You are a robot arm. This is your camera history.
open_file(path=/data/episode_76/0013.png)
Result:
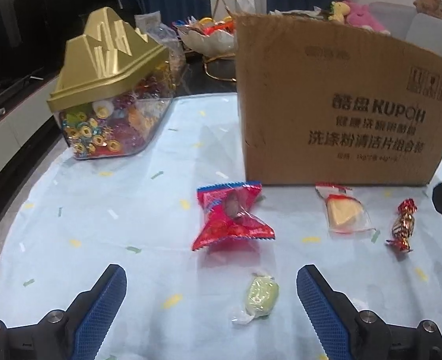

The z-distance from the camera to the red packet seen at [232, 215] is 173 mm.
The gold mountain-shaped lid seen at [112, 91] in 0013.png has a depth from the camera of 231 mm.
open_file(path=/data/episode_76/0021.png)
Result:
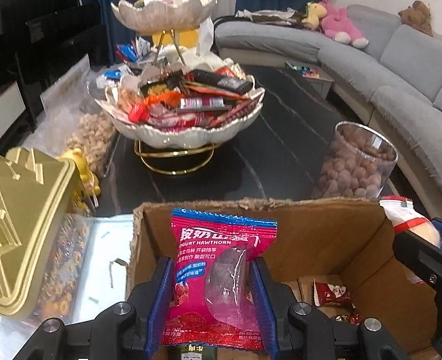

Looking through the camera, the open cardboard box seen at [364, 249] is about 232 mm away.
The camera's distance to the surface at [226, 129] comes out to 333 mm.
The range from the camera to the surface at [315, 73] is 1530 mm.
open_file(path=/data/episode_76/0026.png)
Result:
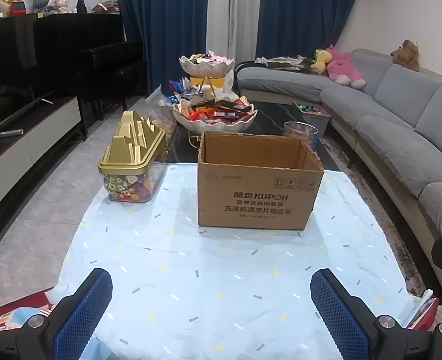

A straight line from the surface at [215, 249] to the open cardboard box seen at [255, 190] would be 137 mm long.
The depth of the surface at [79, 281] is 364 mm.
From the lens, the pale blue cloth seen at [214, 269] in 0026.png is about 418 mm away.
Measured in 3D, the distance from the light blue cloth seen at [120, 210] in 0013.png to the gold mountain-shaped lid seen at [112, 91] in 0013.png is 127 mm.
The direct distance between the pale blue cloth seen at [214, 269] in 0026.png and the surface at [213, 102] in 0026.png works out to 604 mm.
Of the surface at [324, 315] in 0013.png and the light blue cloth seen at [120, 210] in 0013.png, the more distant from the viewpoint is the light blue cloth seen at [120, 210] in 0013.png.
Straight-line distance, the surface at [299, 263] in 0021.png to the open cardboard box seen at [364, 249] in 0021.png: 81 mm.
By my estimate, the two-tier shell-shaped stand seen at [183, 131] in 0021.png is 316 mm from the camera.
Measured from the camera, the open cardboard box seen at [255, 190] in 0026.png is 443 mm away.
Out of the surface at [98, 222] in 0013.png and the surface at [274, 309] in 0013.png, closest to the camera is the surface at [274, 309] in 0013.png.
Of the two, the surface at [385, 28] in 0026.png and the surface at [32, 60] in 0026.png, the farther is the surface at [385, 28] in 0026.png.
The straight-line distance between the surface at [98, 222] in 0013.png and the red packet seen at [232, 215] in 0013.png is 131 mm.
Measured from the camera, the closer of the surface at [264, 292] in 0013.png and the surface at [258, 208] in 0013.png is the surface at [264, 292] in 0013.png.
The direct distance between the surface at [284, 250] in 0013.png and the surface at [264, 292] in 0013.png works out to 43 mm.
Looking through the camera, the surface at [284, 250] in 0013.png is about 177 mm away.
